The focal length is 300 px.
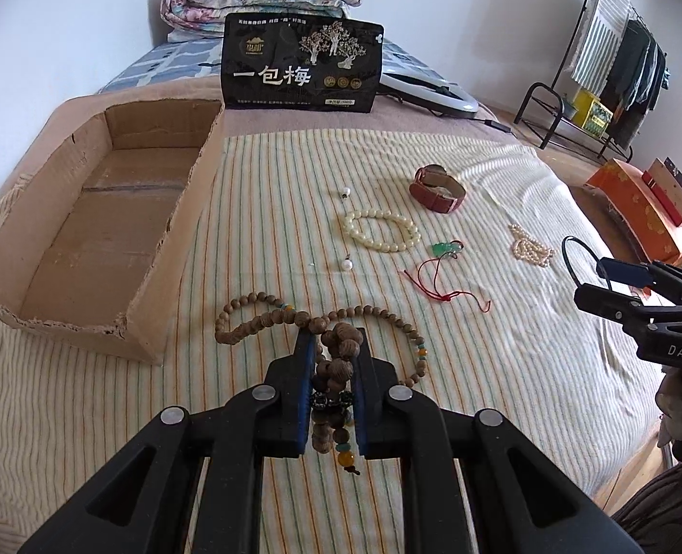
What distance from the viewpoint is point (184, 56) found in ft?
1.90

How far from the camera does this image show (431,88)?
581 mm

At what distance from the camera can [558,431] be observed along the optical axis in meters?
0.17

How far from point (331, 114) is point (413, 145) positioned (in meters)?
0.13

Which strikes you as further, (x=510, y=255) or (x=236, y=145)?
(x=236, y=145)

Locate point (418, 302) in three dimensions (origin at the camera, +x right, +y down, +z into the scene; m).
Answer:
(0.060, 0.020, 0.224)

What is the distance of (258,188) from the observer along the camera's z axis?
0.27 m

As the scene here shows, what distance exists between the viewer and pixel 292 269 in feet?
0.72

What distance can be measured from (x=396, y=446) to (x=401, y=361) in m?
0.13

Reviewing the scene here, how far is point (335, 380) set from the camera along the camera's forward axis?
106 millimetres

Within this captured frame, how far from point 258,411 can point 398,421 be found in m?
0.04

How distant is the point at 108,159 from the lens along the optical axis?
0.807 feet

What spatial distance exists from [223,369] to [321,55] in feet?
1.35

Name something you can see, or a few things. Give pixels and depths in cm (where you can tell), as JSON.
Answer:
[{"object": "wooden bead strand", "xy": [336, 342]}, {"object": "cardboard box", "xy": [87, 226], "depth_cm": 19.6}]

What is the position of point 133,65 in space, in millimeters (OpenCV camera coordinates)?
(-622, -630, 553)

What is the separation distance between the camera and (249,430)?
6.2 centimetres

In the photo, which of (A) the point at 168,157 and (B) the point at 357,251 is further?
(A) the point at 168,157

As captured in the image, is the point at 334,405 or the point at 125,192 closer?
the point at 334,405
